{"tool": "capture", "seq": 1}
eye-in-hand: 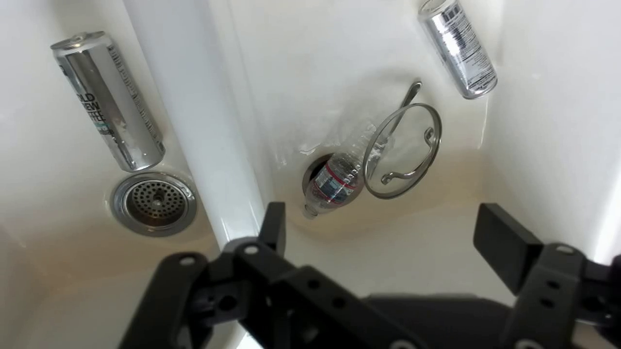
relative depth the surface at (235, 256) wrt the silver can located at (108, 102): -11.2 inches
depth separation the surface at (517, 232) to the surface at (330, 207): 15.4 inches
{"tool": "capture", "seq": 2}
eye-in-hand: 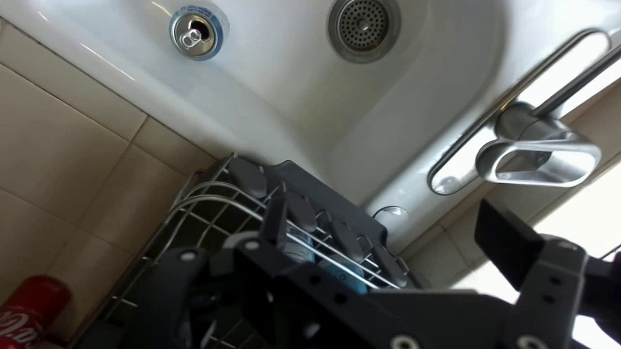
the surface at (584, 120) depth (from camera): 16.8 inches
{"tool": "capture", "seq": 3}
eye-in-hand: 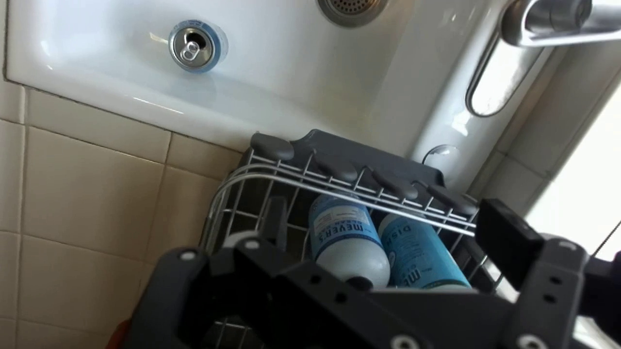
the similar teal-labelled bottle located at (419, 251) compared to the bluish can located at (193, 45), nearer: The similar teal-labelled bottle
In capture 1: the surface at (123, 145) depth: 16.9 inches
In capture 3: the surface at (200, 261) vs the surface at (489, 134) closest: The surface at (200, 261)
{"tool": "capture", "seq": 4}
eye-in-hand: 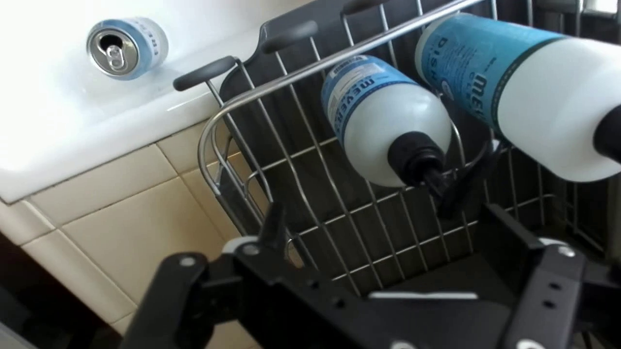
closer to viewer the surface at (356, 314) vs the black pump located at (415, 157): The surface at (356, 314)
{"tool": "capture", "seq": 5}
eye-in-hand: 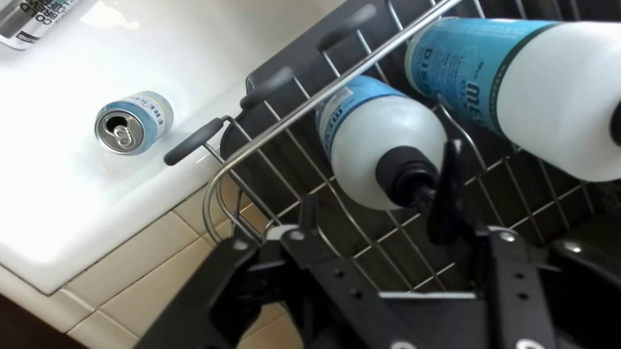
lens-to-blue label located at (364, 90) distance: 8.8 inches
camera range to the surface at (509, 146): 13.6 inches
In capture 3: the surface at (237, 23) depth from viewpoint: 21.6 inches
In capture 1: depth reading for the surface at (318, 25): 16.0 inches
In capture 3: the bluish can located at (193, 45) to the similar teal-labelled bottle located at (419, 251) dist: 14.3 inches
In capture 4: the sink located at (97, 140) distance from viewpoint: 14.2 inches
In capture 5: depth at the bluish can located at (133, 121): 16.1 inches
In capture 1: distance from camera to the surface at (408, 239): 20.7 inches
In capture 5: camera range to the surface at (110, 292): 16.0 inches
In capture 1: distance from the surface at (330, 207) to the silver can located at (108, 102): 12.2 inches
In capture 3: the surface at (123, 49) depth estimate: 20.2 inches
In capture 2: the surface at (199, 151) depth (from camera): 17.0 inches
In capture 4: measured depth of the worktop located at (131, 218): 16.2 inches
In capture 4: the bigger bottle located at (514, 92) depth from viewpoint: 7.5 inches
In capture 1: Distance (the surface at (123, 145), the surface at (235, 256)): 15.0 inches
